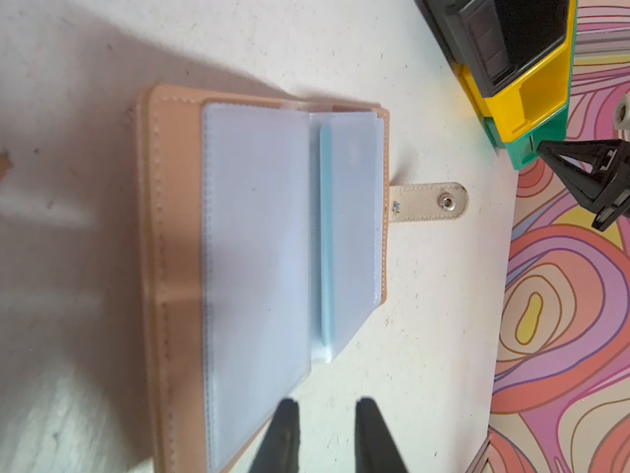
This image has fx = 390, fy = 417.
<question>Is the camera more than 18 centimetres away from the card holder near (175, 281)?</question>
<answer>no</answer>
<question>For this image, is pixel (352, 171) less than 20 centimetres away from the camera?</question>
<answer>yes</answer>
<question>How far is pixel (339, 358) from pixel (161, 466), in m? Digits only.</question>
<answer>0.120</answer>
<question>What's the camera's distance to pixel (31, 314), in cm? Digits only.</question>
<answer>8.5</answer>
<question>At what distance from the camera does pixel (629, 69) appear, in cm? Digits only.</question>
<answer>71.3</answer>
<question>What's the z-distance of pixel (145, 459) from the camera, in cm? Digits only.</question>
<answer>11.5</answer>
